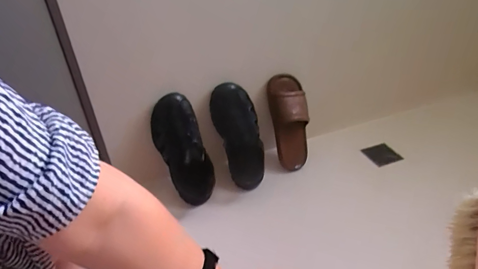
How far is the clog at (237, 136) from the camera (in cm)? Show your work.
Edges: (221, 83), (257, 186)
Actual span parallel to the image plane ≈ 29.8 cm
Span in the image = √((257 - 221)² + (186 - 83)²) = 109 px
Focal length ≈ 360 px
Distance = focal length · actual span / span in the image = 360 · 29.8 / 109 = 98.4 cm
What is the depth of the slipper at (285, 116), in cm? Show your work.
Edges: (281, 73), (299, 169)
Actual span parallel to the image plane ≈ 28.8 cm
Span in the image = √((299 - 281)² + (169 - 73)²) = 98 px
Distance = focal length · actual span / span in the image = 360 · 28.8 / 98 = 105.8 cm
